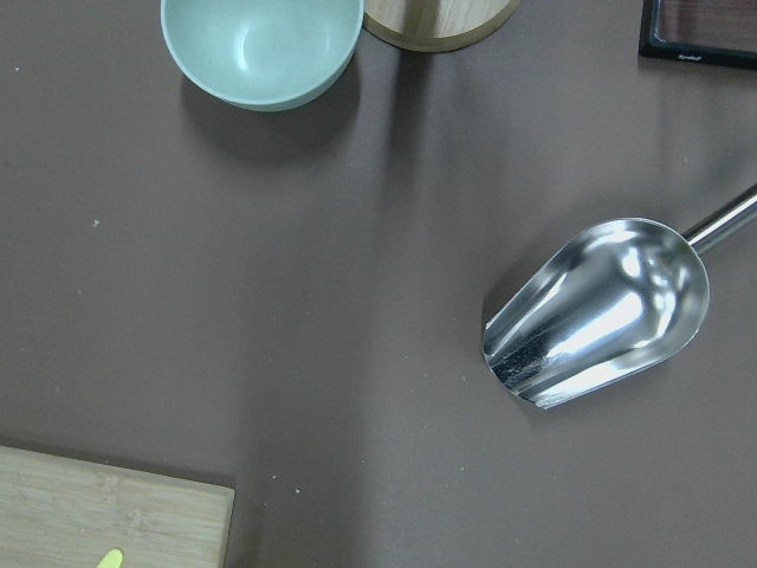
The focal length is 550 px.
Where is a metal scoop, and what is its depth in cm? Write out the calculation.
Location: (619, 301)
Opposite edges: (600, 223), (658, 361)
Apparent span = sqrt((658 - 600)^2 + (361 - 223)^2) = 150 px
True span: about 9.6 cm
Distance from the camera = focal length * true span / apparent span = 550 * 9.6 / 150 = 35.2 cm
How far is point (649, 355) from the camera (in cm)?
35.4
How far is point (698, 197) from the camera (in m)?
0.39
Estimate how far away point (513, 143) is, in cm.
39.9
